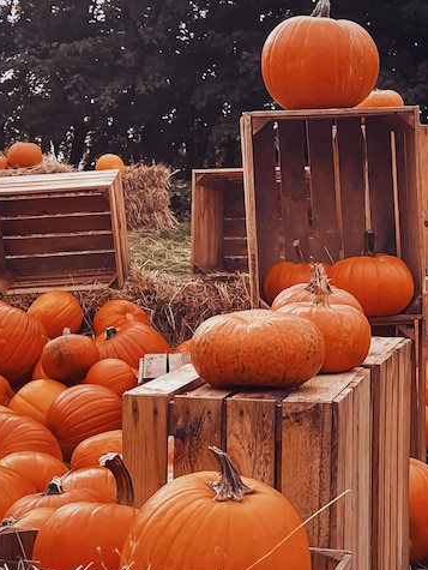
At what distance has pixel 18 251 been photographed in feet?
20.4

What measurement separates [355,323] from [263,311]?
0.97ft

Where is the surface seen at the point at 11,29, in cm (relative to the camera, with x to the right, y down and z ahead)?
(-395, -498, 1931)

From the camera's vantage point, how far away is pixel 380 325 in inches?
164

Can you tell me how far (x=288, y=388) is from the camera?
8.06ft

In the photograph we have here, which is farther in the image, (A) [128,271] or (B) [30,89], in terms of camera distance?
(B) [30,89]

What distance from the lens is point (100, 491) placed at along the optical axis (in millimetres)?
2869

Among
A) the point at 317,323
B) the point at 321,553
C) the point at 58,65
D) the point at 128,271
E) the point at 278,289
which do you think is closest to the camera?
the point at 321,553

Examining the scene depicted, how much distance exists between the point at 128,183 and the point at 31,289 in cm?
559

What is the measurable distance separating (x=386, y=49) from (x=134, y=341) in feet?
45.8

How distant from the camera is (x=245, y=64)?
17498 mm

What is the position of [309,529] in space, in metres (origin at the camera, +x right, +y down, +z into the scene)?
(0.22, 0.57, 2.27)

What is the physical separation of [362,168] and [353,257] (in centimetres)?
53

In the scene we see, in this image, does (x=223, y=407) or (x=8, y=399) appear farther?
(x=8, y=399)

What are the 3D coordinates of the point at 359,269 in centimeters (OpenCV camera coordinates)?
(60, -6, 408)

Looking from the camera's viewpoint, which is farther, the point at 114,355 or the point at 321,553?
the point at 114,355

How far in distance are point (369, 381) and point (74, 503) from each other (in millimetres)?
871

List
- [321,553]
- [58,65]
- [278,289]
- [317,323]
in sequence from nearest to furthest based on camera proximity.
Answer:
[321,553]
[317,323]
[278,289]
[58,65]

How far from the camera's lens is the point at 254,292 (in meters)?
4.10

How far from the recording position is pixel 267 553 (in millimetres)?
1833

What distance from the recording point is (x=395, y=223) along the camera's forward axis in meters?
4.51

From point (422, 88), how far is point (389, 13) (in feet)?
5.75

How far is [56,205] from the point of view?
20.7 feet
